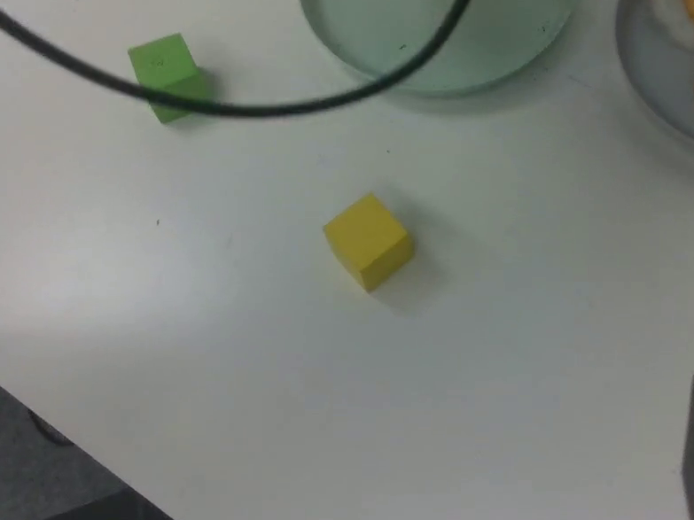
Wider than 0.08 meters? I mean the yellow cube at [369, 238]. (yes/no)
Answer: No
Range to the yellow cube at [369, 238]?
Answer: It's about 45.2 centimeters away.
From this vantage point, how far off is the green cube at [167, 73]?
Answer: Roughly 49.7 centimeters.
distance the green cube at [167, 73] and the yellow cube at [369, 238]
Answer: It's about 17.0 centimeters.
